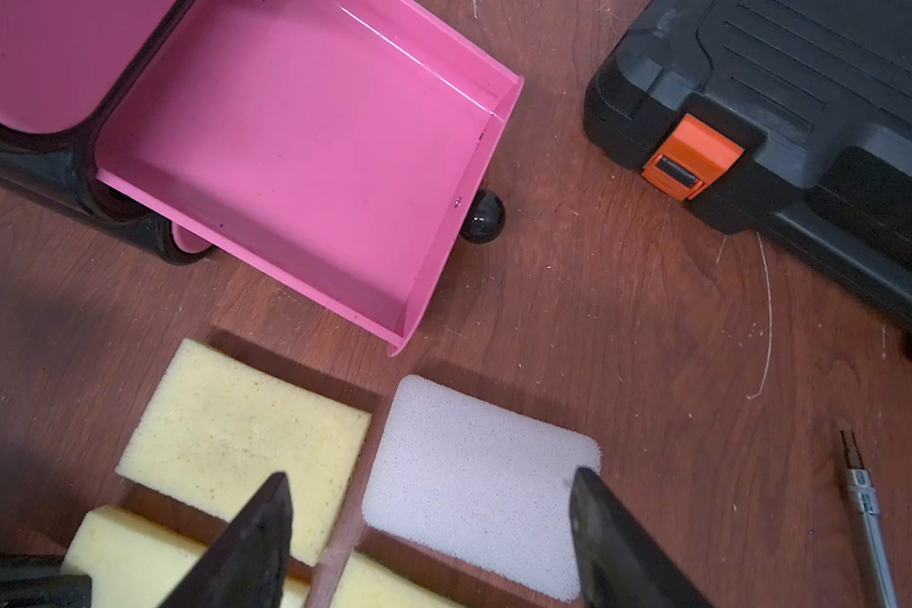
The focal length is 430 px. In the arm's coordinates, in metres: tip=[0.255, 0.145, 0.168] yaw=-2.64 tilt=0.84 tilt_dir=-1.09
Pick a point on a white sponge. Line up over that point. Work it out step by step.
White sponge: pixel (479, 474)
Where the gripper would land: (428, 461)
Offset right in the picture ≈ 0.027 m
Offset up in the picture ≈ -0.005 m
Picture right, in the arm's axes = (cos(yaw), sin(yaw)) = (cos(-2.64), sin(-2.64)) = (-0.877, -0.481)
Picture up, in the arm's axes = (-sin(yaw), cos(yaw)) = (0.481, -0.877)
Move = offset right * picture right + offset up * picture up = 0.027 * (-0.877, -0.481) + (-0.005) * (0.481, -0.877) = (-0.026, -0.009) m
Target = tip + move = (0.255, 0.145) + (-0.026, -0.009) = (0.229, 0.136) m
Length of the move = sqrt((-0.026)^2 + (-0.009)^2) = 0.028 m
Lined up already (within 0.02 m)? 0.028 >= 0.02, so no
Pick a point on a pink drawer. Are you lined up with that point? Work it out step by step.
Pink drawer: pixel (294, 128)
Where the gripper would land: (428, 461)
Offset right in the picture ≈ -0.078 m
Offset up in the picture ≈ 0.161 m
Picture right, in the arm's axes = (cos(yaw), sin(yaw)) = (cos(-2.64), sin(-2.64)) = (-0.877, -0.481)
Picture up, in the arm's axes = (-sin(yaw), cos(yaw)) = (0.481, -0.877)
Move = offset right * picture right + offset up * picture up = -0.078 * (-0.877, -0.481) + 0.161 * (0.481, -0.877) = (0.146, -0.104) m
Target = tip + move = (0.255, 0.145) + (0.146, -0.104) = (0.401, 0.041) m
Length of the move = sqrt(0.146^2 + (-0.104)^2) = 0.179 m
Lined up (within 0.02 m)? 0.179 >= 0.02, so no
